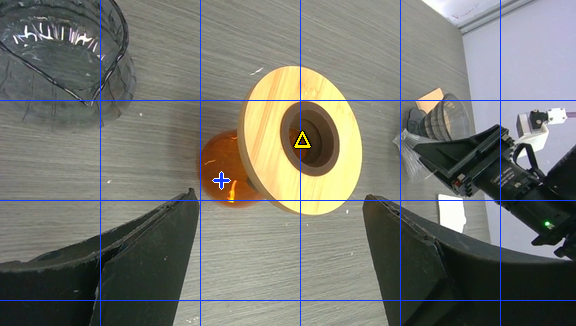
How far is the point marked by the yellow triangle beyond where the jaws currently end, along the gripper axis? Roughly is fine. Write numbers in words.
Ten centimetres
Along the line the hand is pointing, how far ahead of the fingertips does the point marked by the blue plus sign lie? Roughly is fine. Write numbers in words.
Nine centimetres
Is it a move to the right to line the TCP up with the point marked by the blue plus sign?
No
